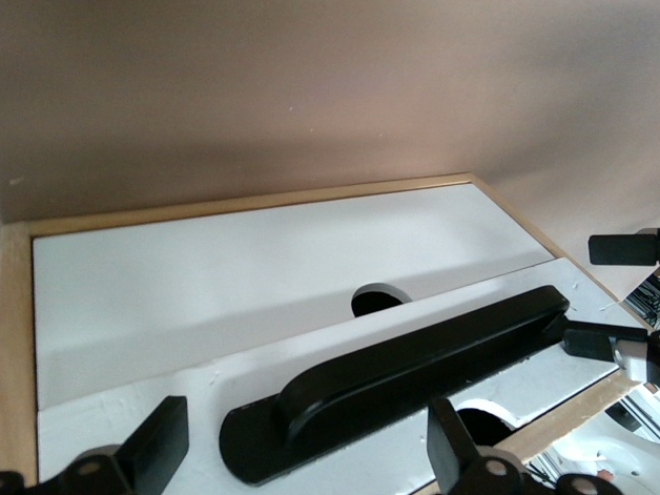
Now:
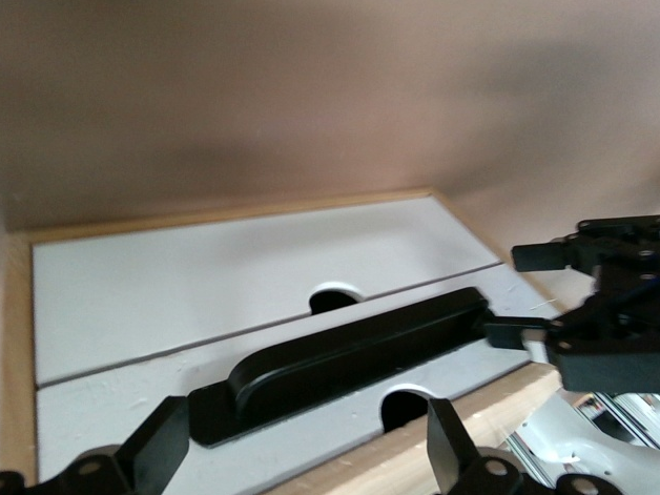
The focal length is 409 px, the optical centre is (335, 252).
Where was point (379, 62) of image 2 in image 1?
[430, 27]
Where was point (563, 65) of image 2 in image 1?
[625, 35]
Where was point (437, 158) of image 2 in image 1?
[480, 140]
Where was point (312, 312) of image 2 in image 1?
[355, 314]
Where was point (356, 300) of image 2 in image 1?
[403, 300]
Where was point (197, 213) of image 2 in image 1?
[218, 201]
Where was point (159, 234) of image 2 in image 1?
[176, 226]
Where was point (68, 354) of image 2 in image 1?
[76, 371]
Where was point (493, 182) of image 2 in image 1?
[533, 167]
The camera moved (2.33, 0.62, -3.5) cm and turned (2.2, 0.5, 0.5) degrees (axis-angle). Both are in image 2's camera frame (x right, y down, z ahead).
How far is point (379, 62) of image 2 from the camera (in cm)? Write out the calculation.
Same point in image 1: (430, 27)
Lens distortion: small
With the camera's turn undone = (430, 27) rotated by (-2.2, -0.5, -0.5) degrees = (423, 47)
Disparity in x = 423 - 379 = 44 px
Pixels from centre = 423 - 335 = 88 px
Depth = (focal length * move right - pixels from centre * move ahead) / disparity = (409 * 2.33 - 88 * (-3.5)) / 44 = (952.97 - (-308)) / 44 = 1260.97 / 44 = 28.7 cm
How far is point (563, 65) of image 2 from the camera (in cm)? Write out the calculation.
Same point in image 1: (625, 35)
Lens distortion: small
With the camera's turn undone = (625, 35) rotated by (-2.2, -0.5, -0.5) degrees = (612, 54)
Disparity in x = 612 - 563 = 49 px
Pixels from centre = 612 - 335 = 277 px
Depth = (focal length * move right - pixels from centre * move ahead) / disparity = (409 * 2.33 - 277 * (-3.5)) / 49 = (952.97 - (-969.5)) / 49 = 1922.47 / 49 = 39.2 cm
